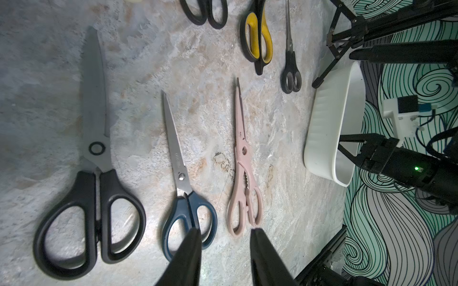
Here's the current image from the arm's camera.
Operator: For alignment with the large black scissors @ (x=202, y=19), is a left correction of the hand required?
Robot: yes
Operator: How should I move — left/right, up/down — so the gripper aims at the white rounded plastic storage box @ (x=337, y=112), in metres?
Robot: 0.218 m to the right and 0.001 m up
Operator: For this frame, decide whether the end effector is aligned with the navy-handled scissors @ (x=188, y=201) to within 0.04 m.
Robot: no
Operator: In the direction the gripper is pointing, how far off is the white rounded plastic storage box @ (x=337, y=112), in metres?
Robot: 0.243 m
Operator: In the tool frame, where vertically is the large black scissors @ (x=202, y=19) compared with the gripper's line of pointing, in metres?
Robot: 0.123 m up
